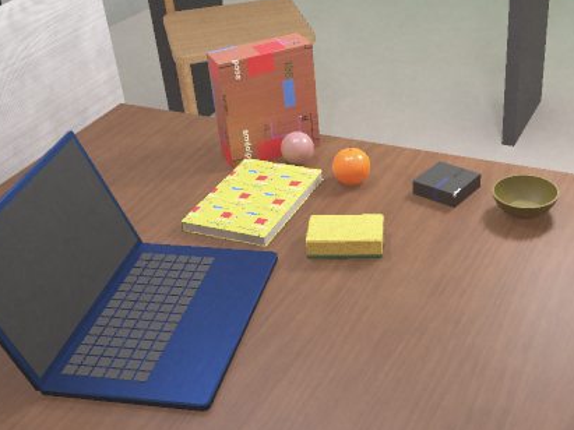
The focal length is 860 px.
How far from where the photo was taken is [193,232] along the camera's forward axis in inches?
53.06

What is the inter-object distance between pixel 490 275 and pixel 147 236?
20.92 inches

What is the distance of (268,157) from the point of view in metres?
1.526

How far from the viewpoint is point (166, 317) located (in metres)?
1.151

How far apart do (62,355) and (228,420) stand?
0.819 ft

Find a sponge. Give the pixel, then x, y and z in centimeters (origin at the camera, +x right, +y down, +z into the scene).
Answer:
(345, 236), at (8.5, 3.1, 124.1)

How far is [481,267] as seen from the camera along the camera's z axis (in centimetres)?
119.9

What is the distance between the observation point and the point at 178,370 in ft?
3.477

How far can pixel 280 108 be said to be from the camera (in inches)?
58.67

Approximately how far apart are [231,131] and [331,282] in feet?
1.287

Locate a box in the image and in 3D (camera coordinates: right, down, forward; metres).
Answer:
[263,97], at (-0.039, -0.198, 1.468)

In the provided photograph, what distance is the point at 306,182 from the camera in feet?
4.643

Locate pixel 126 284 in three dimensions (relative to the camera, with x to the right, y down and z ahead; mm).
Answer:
(-225, 98, 1226)

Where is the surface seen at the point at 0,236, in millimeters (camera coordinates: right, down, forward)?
(-343, 27, 1066)

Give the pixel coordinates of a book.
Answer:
(253,201)

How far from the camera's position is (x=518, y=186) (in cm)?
133.7

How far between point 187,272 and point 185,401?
0.262 meters

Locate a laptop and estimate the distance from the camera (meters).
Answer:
(102, 292), 1.205 meters
